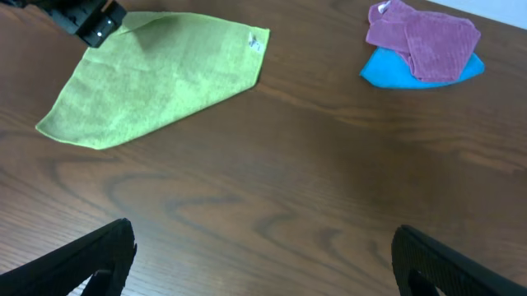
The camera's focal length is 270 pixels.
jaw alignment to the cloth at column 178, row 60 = left 5.9 inches, up 0.6 inches
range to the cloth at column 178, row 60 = 18.7 inches
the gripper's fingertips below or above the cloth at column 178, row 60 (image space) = below
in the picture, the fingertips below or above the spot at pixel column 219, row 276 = above
